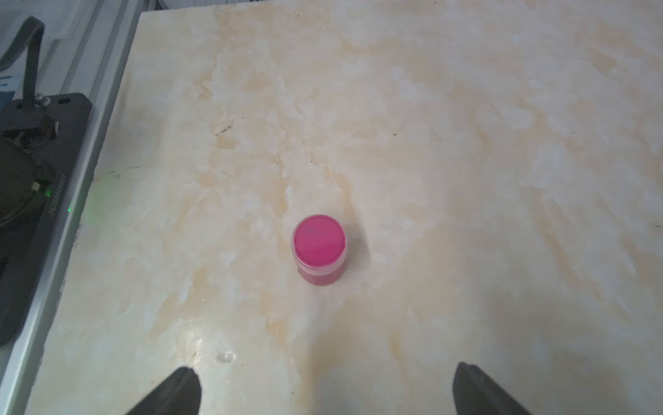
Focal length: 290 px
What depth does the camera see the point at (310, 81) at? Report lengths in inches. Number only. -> 10.6
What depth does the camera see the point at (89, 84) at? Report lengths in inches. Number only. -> 10.5
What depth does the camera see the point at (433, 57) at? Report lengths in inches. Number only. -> 11.1
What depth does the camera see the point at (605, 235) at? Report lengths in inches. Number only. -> 7.7
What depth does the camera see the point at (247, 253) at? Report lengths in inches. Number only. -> 7.7
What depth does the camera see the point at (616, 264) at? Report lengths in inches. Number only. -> 7.4
